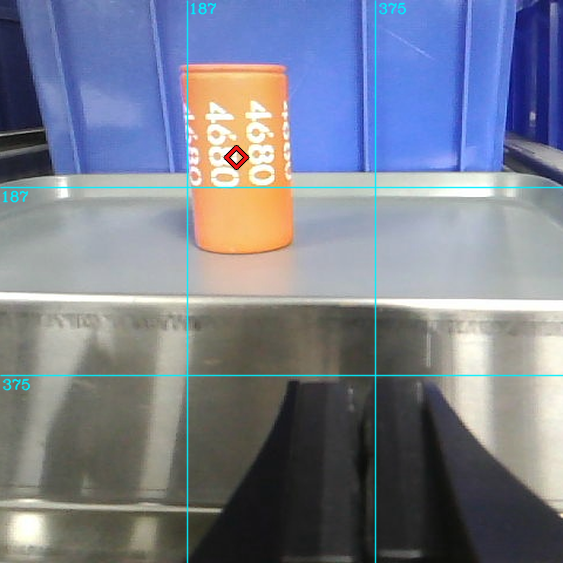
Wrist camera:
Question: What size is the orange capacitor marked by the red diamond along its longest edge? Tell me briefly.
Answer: It's 7.9 cm long.

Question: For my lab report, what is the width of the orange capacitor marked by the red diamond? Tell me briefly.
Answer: Looks like 4.4 cm.

